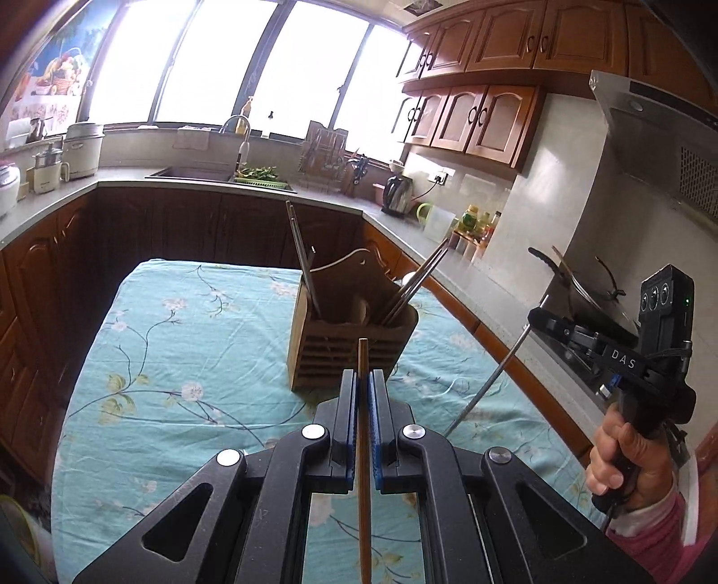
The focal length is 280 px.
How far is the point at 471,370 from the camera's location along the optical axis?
53.0cm

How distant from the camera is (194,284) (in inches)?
18.61

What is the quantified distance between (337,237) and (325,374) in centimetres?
116.2

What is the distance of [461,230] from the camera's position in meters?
1.318

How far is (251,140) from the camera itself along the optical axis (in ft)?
4.589

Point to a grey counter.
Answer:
(123, 177)

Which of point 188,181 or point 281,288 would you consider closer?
point 281,288

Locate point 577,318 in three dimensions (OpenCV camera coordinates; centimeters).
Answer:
(65.0, 3.2, 65.3)

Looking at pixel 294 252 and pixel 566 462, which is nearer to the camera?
pixel 566 462

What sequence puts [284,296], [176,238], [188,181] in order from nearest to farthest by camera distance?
[284,296]
[188,181]
[176,238]

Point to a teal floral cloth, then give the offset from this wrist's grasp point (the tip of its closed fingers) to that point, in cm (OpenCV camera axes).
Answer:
(189, 360), offset (-24.3, 3.8, 19.6)

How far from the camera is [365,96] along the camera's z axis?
1.637 meters

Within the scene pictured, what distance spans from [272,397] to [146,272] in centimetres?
40.2

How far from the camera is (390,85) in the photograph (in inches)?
60.73

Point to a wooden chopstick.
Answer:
[364, 449]

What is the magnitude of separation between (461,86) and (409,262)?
109.0cm

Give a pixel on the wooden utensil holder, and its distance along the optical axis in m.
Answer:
(350, 351), 0.348 m

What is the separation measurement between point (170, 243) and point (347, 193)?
3.680ft

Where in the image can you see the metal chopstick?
[489,382]

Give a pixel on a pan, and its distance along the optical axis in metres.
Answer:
[584,288], 0.598 metres

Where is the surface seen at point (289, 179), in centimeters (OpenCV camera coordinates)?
(-47.4, -82.6, 160.2)

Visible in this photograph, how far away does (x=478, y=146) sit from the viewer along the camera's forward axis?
103.0 cm

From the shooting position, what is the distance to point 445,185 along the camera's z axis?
5.345ft
